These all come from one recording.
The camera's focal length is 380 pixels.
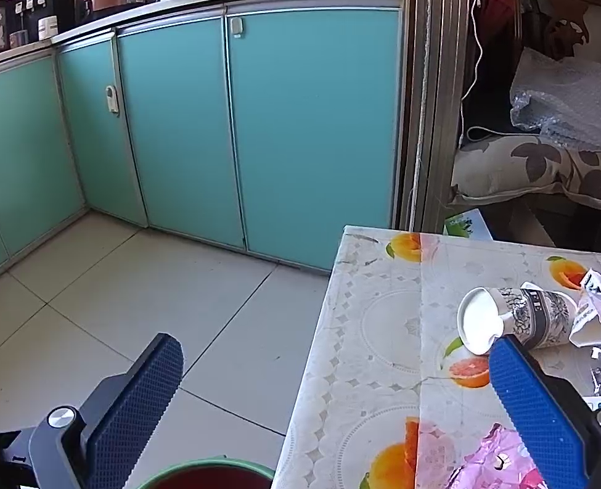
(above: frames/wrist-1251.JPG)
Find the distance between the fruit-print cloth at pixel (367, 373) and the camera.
about 0.256 m
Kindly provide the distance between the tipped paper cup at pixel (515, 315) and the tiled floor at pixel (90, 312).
about 1.072 m
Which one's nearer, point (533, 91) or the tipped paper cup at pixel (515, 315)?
the tipped paper cup at pixel (515, 315)
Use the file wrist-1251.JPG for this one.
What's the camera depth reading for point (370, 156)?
about 0.797 m
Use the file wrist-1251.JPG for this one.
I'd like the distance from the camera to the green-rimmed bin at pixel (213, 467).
about 0.394 m
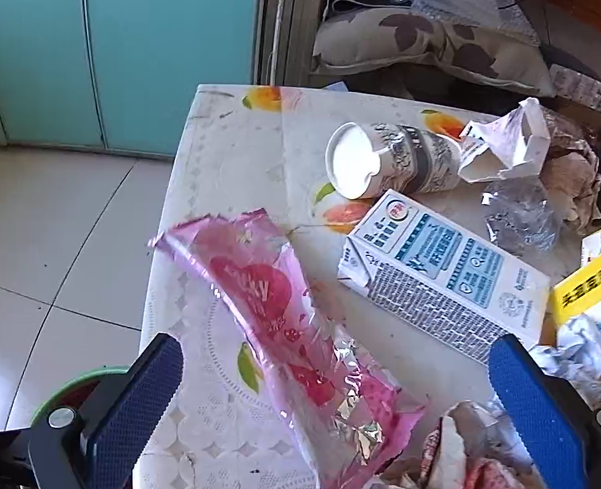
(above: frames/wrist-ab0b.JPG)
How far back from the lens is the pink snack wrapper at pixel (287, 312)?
about 0.177 m
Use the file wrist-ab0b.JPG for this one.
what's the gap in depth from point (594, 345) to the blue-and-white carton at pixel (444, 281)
about 0.049 m
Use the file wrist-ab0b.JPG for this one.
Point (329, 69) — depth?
about 0.645 m
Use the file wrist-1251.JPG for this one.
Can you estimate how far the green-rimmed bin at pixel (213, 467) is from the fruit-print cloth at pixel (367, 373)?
about 0.273 m
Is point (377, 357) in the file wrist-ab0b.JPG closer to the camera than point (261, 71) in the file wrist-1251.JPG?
yep
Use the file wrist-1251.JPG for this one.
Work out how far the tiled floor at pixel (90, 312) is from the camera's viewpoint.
about 0.970 m
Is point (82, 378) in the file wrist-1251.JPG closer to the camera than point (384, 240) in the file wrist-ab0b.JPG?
nope
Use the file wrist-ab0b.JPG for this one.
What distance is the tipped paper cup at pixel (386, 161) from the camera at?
about 0.230 m
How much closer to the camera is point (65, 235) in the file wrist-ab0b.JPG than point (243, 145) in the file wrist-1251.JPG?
0.155 m
